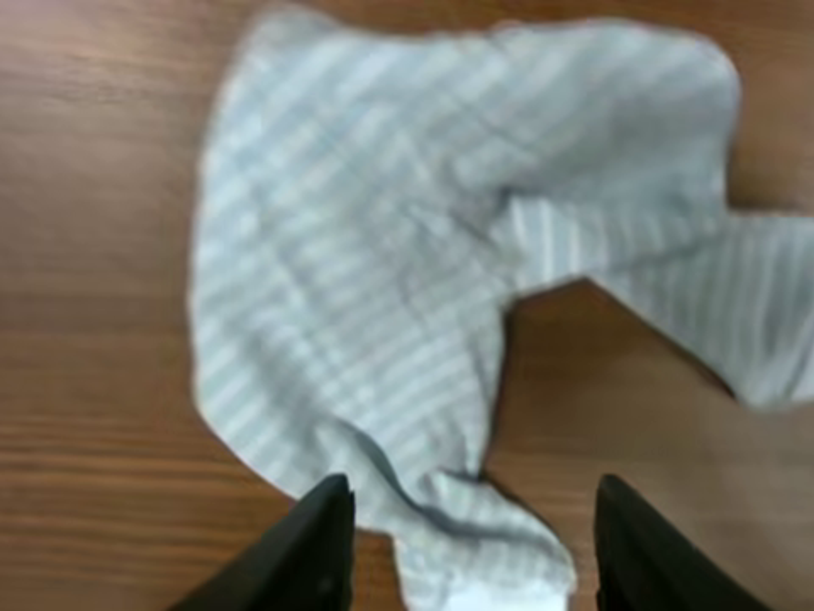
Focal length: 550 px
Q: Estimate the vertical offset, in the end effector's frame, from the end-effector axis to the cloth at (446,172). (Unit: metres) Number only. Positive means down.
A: -0.029
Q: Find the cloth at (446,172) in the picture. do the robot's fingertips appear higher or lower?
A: lower
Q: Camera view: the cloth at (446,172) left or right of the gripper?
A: left
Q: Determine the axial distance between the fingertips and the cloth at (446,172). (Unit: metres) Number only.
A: 0.128
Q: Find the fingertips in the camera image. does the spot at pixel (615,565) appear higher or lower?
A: lower
